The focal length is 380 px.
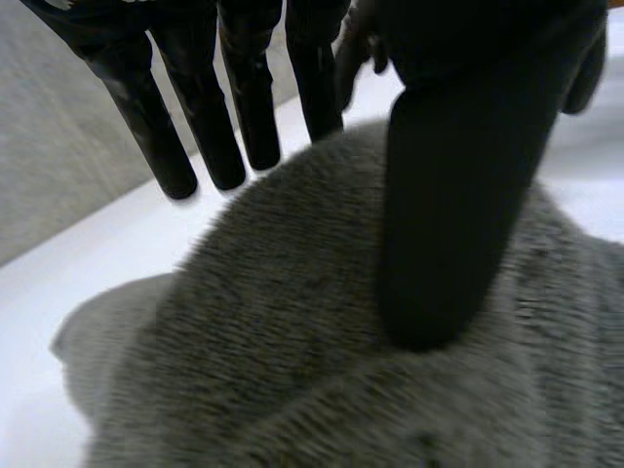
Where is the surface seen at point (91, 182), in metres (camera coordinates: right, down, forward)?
(-0.342, -0.084, 0.586)

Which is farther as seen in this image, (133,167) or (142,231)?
(133,167)

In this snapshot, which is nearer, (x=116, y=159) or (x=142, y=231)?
(x=142, y=231)

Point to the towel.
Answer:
(282, 351)

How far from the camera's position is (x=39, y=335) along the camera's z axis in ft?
1.104

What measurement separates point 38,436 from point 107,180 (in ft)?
1.474

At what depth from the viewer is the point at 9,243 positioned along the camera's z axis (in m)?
0.529

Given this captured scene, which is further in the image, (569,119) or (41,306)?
(41,306)

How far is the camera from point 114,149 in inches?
23.66

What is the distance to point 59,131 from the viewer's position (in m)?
0.548

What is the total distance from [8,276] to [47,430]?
33.8cm

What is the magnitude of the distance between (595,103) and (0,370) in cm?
54.5

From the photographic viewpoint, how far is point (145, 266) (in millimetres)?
380

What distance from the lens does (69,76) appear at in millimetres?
544

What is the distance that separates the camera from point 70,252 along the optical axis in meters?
0.483

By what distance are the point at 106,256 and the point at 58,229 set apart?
19.8cm

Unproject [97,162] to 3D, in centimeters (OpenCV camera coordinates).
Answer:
(-33.2, -11.6, 58.8)

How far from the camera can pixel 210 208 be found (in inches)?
17.76
